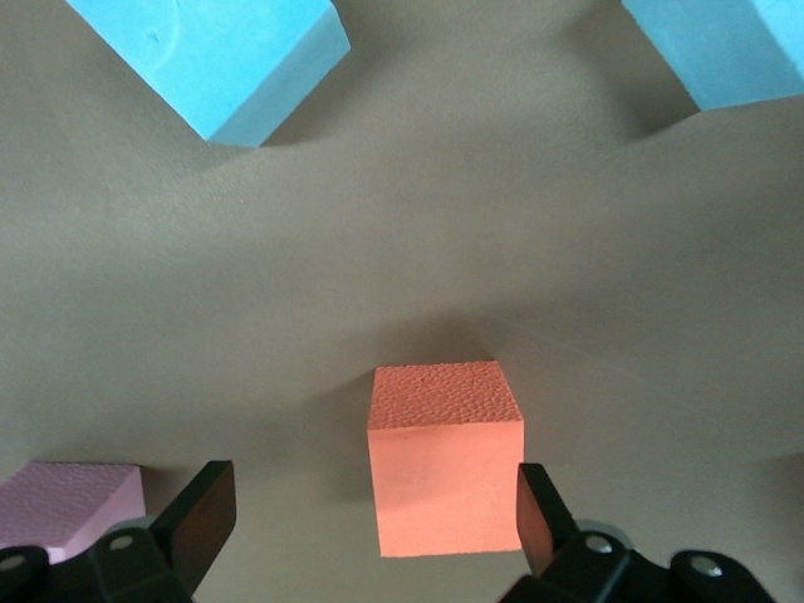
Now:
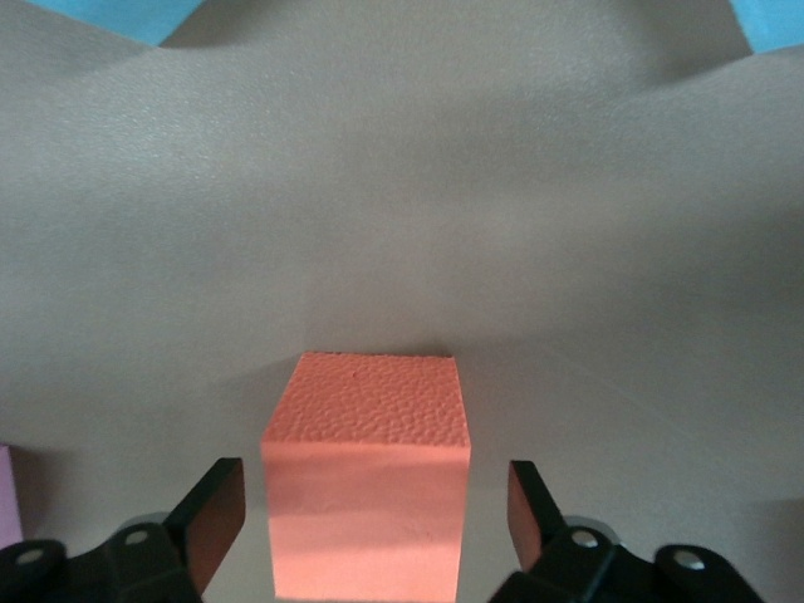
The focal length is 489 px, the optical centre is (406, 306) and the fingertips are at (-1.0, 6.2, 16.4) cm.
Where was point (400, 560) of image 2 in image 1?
[476, 518]
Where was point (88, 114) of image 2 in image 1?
[207, 201]
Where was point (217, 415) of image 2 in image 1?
[309, 425]
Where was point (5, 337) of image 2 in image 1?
[139, 377]
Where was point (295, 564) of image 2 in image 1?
[395, 528]
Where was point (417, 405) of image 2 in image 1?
[477, 396]
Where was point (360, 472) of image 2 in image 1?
[442, 448]
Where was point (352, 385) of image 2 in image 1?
[422, 387]
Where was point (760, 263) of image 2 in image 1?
[730, 264]
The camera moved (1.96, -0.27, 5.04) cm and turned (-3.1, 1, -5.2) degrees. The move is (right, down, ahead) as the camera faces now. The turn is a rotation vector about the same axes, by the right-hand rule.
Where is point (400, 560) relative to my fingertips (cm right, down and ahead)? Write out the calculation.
Same point in image 1: (476, 518)
Lens distortion: small
With the camera's turn undone = (476, 518) rotated by (3.1, -1, 5.2) degrees = (448, 492)
Parallax in y = 492 - 560 = -68 px
Pixels from centre = 492 - 306 = 186 px
Depth = (focal length · move down - pixels from centre · move ahead) / parallax = (489 · (-0.27) - 186 · 5.04) / (-68) = (-132.03 - 937.44) / (-68) = -1069.47 / (-68) = 15.7 cm
Right of the camera = (x - centre x) · depth / focal length = (400 - 406) · 15.7 / 489 = -0.2 cm
Down from the camera = (y - centre y) · depth / focal length = (560 - 306) · 15.7 / 489 = 8.2 cm
From the fingertips = (right, down, depth) - fingertips = (-0.2, 8.2, 15.7) - (-1.0, 6.2, 16.4) = (0.8, 2.0, -0.7) cm
Is that point where the fingertips would close? no
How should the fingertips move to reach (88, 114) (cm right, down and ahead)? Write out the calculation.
Same point in image 1: (207, 201)
Lens distortion: small
With the camera's turn undone = (207, 201) rotated by (3.1, -1, 5.2) degrees = (206, 154)
Parallax in x = 206 - 88 = 118 px
Pixels from centre = 206 - 406 = -200 px
Depth = (focal length · move right - pixels from centre · move ahead) / parallax = (489 · 1.96 - (-200) · 5.04) / 118 = (958.44 - (-1008)) / 118 = 1966.44 / 118 = 16.7 cm
Right of the camera = (x - centre x) · depth / focal length = (88 - 406) · 16.7 / 489 = -10.9 cm
Down from the camera = (y - centre y) · depth / focal length = (114 - 306) · 16.7 / 489 = -6.6 cm
From the fingertips = (right, down, depth) - fingertips = (-10.9, -6.6, 16.7) - (-1.0, 6.2, 16.4) = (-9.9, -12.8, 0.3) cm
Is that point where the fingertips would close? no
